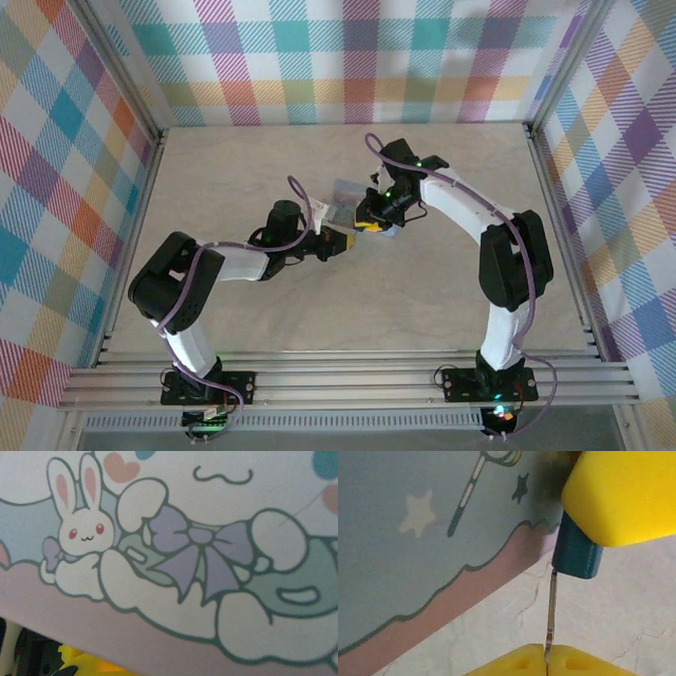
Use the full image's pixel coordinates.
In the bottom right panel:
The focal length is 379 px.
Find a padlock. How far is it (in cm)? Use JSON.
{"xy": [578, 554], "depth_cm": 7.9}
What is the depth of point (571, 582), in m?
0.238
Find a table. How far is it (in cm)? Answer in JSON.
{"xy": [675, 610], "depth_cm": 29.4}
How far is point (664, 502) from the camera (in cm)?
6.4
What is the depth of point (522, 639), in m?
0.196
